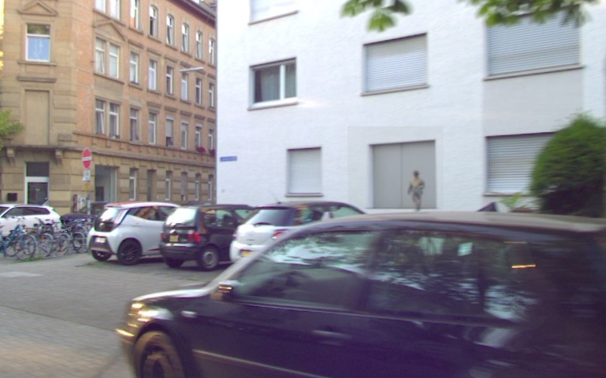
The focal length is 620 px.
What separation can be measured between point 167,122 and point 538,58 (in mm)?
30394

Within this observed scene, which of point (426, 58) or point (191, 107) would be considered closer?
point (426, 58)

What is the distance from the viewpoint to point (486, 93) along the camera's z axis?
50.3ft

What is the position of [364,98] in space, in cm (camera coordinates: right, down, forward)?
(168, -246, 1746)

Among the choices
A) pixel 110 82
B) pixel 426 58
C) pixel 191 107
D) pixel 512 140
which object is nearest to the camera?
pixel 512 140

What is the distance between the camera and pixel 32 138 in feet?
102

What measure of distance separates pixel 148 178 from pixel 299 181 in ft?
74.1

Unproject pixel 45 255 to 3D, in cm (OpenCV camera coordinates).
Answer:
(-709, 179, 1666)

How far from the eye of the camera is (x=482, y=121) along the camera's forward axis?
1536cm

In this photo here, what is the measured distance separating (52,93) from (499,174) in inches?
953

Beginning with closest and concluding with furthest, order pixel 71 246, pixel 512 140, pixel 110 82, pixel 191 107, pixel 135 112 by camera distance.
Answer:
pixel 512 140, pixel 71 246, pixel 110 82, pixel 135 112, pixel 191 107

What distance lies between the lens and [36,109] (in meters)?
31.2

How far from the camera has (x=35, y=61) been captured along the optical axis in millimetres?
31364

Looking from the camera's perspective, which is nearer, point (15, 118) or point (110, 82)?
point (15, 118)

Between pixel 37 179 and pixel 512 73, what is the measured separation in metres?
24.9

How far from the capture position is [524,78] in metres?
14.8

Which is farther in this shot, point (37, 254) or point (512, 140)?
point (37, 254)

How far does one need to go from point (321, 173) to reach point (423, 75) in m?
4.09

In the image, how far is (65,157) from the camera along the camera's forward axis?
103 feet

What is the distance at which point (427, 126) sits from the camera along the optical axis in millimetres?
16269

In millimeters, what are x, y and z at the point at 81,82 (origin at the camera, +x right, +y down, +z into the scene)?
(-11764, -5482, 32437)

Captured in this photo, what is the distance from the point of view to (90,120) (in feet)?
109

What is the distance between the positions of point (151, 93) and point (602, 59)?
98.5 ft
